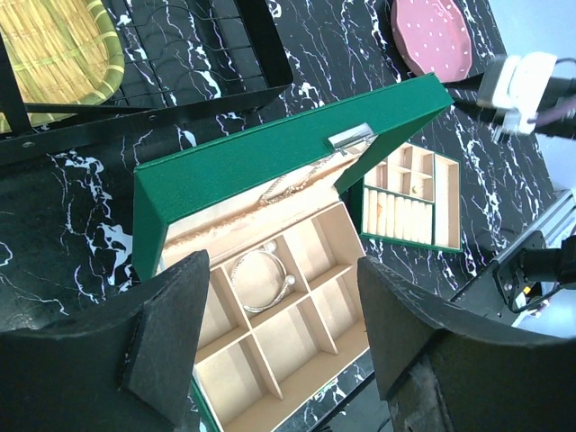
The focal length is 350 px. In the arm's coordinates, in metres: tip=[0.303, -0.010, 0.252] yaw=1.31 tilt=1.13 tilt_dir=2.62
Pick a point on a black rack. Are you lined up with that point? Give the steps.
Black rack: pixel (204, 58)
Going straight down, the gripper lands at: (171, 277)
Error right in the image ≈ 0.015 m
Error up in the image ≈ 0.250 m
Image right, in the arm's axes = (cos(yaw), sin(yaw)) = (cos(1.31), sin(1.31)) = (0.258, 0.966)
Image up, in the arm's axes = (-sin(yaw), cos(yaw)) = (-0.966, 0.258)
Move = error right × image right + error up × image up = 0.015 × (0.258, 0.966) + 0.250 × (-0.966, 0.258) = (-0.238, 0.079) m
New position = tip + move = (0.303, -0.010) + (-0.238, 0.079) = (0.065, 0.069) m
Length of the move = √((-0.238)² + 0.079²) = 0.251 m
Lined up (within 0.02 m)? 0.251 ≥ 0.02, so no
